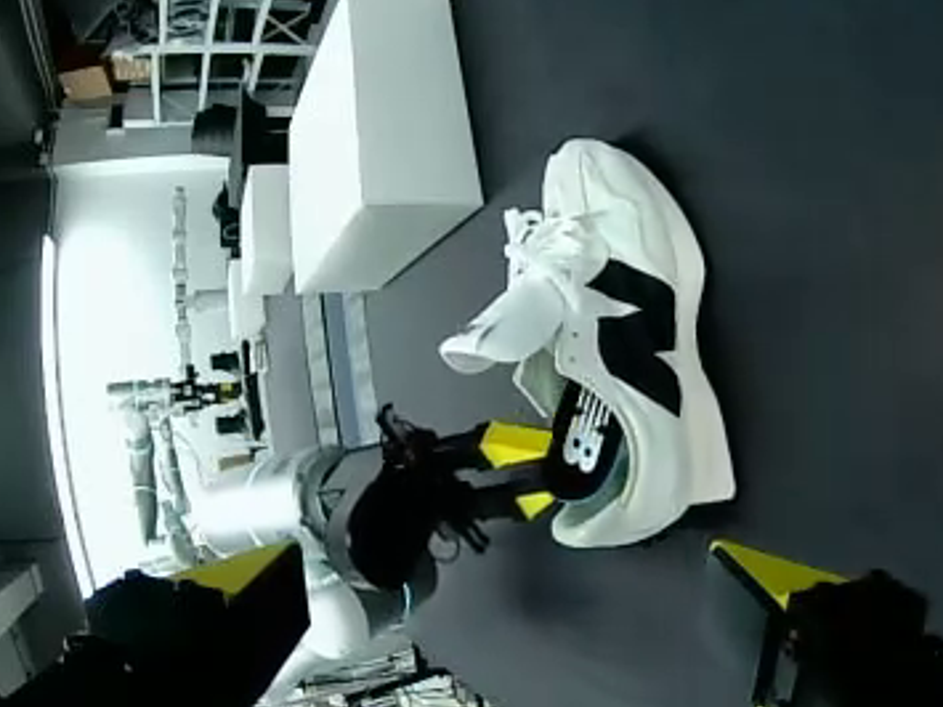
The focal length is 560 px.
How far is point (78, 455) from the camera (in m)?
3.635
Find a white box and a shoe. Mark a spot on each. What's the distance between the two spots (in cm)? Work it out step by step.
White box: at (381, 139), depth ≈ 53.9 cm
Shoe: at (593, 320), depth ≈ 34.0 cm
Offset in the image plane ≈ 27.1 cm
Depth offset = 53.9 - 34.0 = 19.9 cm
Straight-line distance = sqrt(offset in the image plane^2 + depth offset^2) = sqrt(27.1^2 + 19.9^2) = 33.6 cm
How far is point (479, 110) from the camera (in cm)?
58.9
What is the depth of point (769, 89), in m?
0.295
